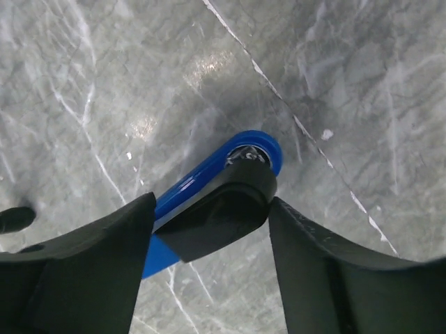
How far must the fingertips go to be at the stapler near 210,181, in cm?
1.4 centimetres
